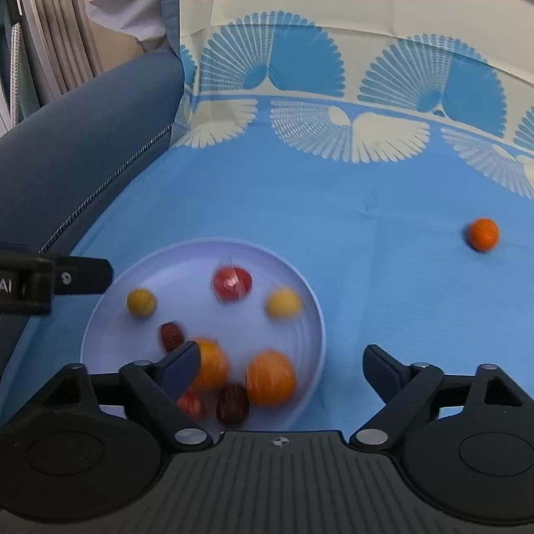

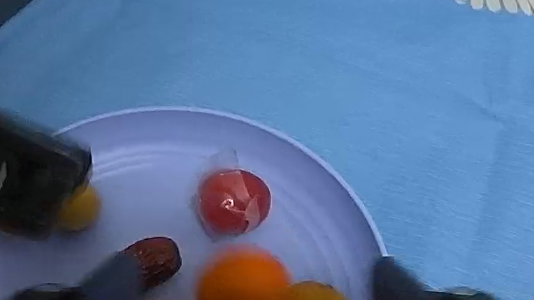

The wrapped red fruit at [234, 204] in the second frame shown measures 3 cm across.
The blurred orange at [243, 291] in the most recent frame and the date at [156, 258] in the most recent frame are 5 cm apart.
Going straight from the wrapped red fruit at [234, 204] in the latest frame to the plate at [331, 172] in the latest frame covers 5 cm.
